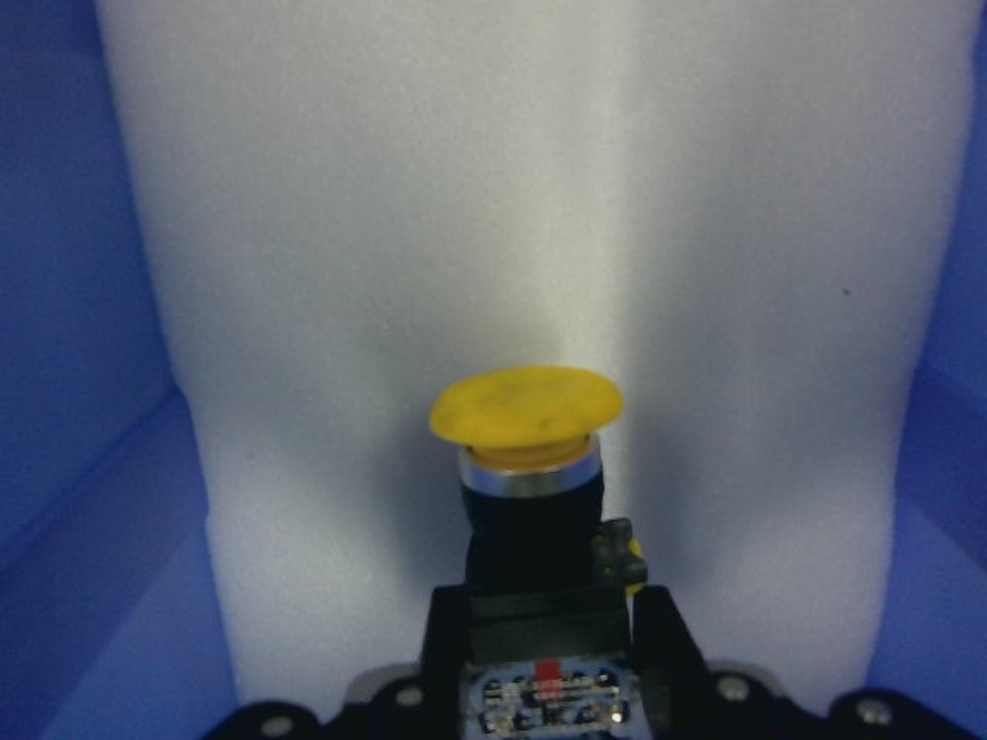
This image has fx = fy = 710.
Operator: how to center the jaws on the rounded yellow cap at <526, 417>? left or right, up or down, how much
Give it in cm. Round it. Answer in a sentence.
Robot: The lateral and vertical move bringing the gripper in line with the rounded yellow cap at <526, 417> is 1 cm to the left and 5 cm up.
